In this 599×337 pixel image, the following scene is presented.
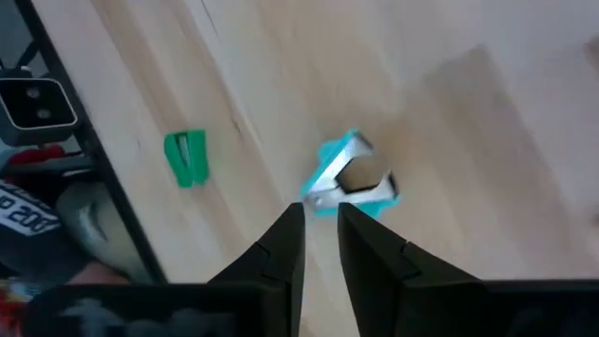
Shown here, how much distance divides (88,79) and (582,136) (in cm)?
32.3

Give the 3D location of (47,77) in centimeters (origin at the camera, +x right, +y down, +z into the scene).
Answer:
(-20.3, -7.3, 24.5)

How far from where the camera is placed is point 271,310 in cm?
4.5

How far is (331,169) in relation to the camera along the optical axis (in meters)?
0.17

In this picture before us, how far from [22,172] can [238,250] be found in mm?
626

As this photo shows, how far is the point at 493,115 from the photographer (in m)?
0.14

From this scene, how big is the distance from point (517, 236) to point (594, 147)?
50 millimetres

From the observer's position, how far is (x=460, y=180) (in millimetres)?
155

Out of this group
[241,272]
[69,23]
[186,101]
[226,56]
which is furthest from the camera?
[69,23]

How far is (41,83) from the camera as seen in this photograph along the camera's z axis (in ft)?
0.78

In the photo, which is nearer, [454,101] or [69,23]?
[454,101]

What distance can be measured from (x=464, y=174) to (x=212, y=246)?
17.6 cm

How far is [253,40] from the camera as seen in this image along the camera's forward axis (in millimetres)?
185

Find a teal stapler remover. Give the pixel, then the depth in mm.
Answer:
(326,198), 176 mm

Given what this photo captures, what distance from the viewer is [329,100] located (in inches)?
6.85

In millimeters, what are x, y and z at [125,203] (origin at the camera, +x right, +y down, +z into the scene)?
(-149, 30, 264)

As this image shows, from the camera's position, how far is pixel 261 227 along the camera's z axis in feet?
0.69

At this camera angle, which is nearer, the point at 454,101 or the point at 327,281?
the point at 454,101
